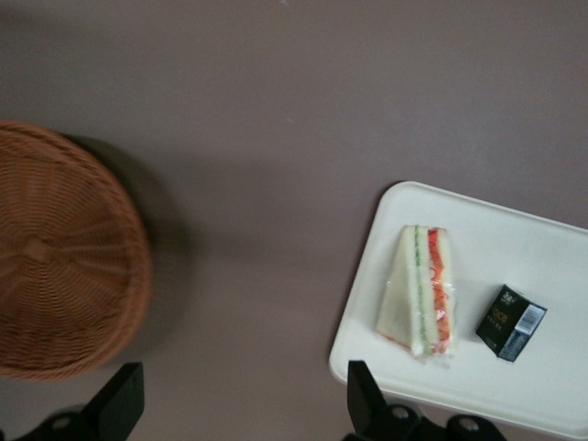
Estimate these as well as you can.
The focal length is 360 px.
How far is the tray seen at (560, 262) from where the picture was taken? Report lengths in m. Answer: 0.422 meters
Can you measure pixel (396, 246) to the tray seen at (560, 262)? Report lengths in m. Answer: 0.198 meters
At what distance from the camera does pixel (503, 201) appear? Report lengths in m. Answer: 0.410 meters
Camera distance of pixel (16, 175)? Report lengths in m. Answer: 0.401 meters
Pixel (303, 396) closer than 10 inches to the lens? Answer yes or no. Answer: no
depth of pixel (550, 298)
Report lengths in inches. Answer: 16.9 inches
